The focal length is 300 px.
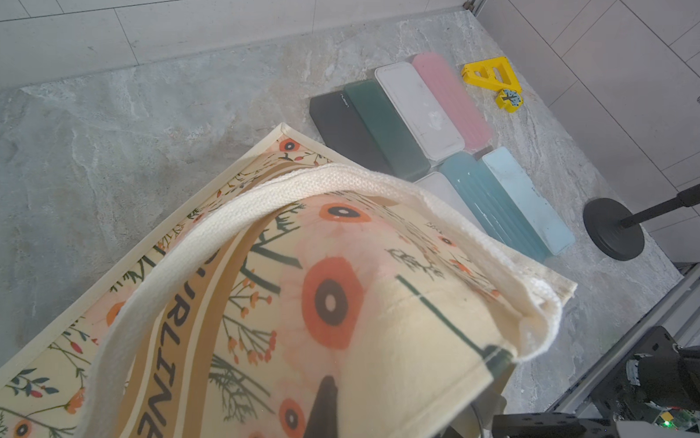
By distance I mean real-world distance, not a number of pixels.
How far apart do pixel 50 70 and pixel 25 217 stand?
223mm

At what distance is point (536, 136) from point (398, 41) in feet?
1.136

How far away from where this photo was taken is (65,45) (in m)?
0.405

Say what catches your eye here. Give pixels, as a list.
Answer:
- printed cloth (342,306)

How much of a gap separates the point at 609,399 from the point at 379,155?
1.530 ft

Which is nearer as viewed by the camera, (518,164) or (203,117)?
(203,117)

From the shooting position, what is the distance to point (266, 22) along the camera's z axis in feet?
1.732

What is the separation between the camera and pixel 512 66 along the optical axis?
0.726 meters

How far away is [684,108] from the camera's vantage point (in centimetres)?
56.4

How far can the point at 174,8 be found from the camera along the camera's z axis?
1.442 ft

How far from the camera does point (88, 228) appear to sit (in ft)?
1.160

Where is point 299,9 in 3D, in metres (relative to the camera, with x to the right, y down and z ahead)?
(-0.095, -0.366, 0.543)

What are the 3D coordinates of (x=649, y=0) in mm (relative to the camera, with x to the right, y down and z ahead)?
(554, -380, 560)

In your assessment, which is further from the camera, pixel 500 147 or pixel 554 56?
pixel 554 56

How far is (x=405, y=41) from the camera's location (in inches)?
24.98

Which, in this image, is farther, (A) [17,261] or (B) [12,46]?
(B) [12,46]

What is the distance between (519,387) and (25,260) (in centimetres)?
63.7

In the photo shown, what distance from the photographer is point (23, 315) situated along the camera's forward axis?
0.307m
